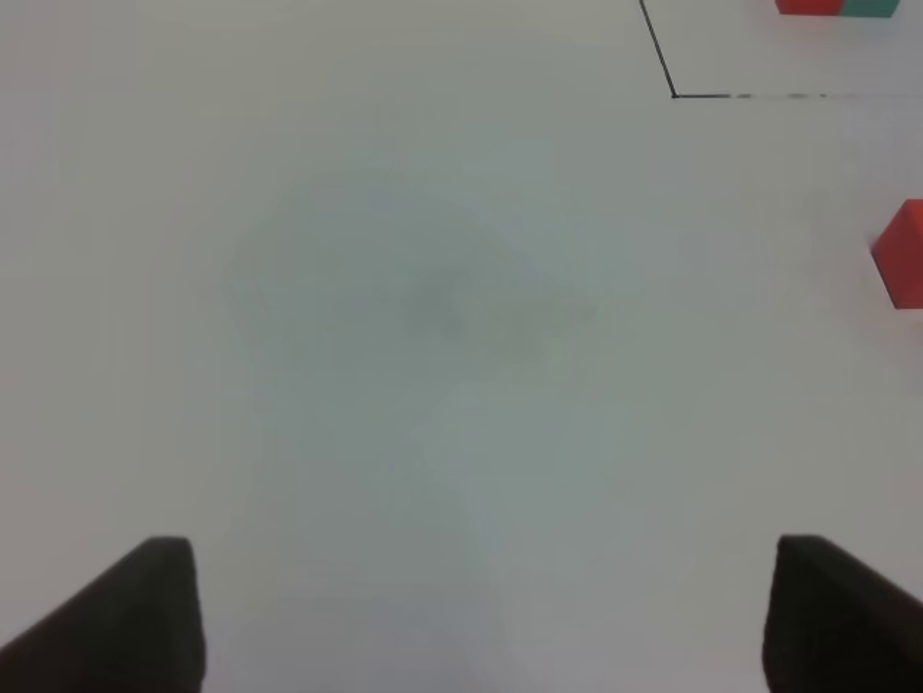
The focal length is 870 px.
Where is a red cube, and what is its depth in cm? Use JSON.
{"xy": [902, 253], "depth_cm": 44.0}
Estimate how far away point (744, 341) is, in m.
0.426
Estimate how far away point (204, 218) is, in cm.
45.0
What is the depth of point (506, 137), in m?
0.495
